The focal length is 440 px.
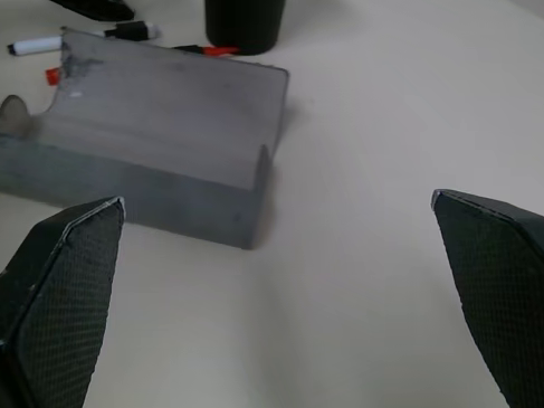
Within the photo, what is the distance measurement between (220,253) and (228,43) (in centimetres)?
18.8

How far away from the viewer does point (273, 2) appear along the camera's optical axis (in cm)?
31.3

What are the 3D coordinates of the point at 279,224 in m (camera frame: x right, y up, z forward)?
(0.004, -0.010, 0.231)

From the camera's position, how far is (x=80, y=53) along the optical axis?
0.875ft

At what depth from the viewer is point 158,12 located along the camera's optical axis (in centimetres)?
36.3

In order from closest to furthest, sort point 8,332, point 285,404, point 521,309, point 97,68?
1. point 8,332
2. point 521,309
3. point 285,404
4. point 97,68

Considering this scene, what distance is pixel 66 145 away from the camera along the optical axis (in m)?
0.248

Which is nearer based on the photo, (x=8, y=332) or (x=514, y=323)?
(x=8, y=332)

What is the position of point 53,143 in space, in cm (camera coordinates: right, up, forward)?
(-12.8, 3.5, 24.6)

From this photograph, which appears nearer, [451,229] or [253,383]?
[451,229]

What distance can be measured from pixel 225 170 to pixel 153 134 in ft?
0.171

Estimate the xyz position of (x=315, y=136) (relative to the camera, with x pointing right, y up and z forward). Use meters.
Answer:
(0.027, 0.042, 0.280)

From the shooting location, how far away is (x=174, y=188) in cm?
21.1

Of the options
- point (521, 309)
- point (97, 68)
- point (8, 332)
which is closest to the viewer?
point (8, 332)

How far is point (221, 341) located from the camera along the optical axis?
7.42 inches

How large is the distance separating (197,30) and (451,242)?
0.314 meters

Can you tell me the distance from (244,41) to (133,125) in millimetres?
119

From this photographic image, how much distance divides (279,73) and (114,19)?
162mm

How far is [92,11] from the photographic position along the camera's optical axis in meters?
0.315

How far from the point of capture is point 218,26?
1.072 ft

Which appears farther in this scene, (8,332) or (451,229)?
(451,229)

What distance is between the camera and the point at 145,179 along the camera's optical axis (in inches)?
8.30
